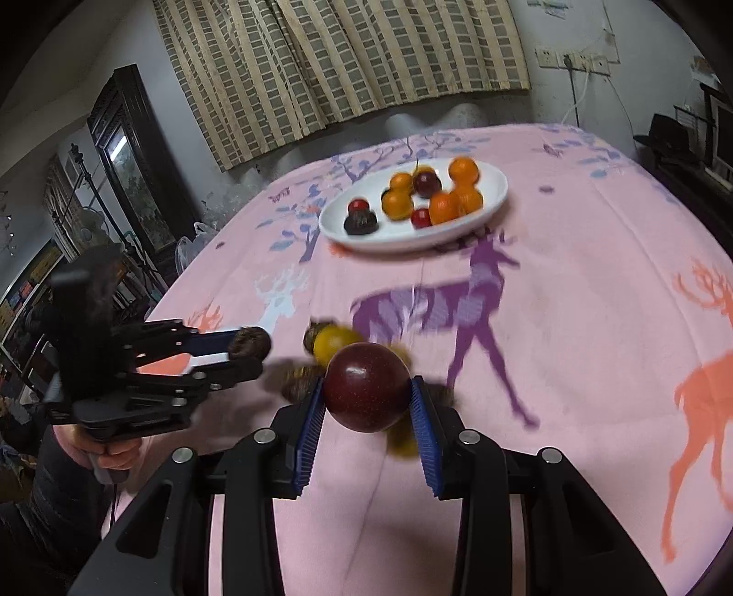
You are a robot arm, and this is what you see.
**Question:** Let me check the distance from the spot at pixel (149, 155) to the dark red plum at (368, 388).
**Answer:** 176.9 cm.

**Question:** whats closer to the camera the dark red plum at (368, 388) or the spot at pixel (175, 301)
**Answer:** The dark red plum at (368, 388).

**Question:** Which object, the spot at pixel (155, 243) or the spot at pixel (353, 337), has more distance to the camera?
**Answer:** The spot at pixel (155, 243).

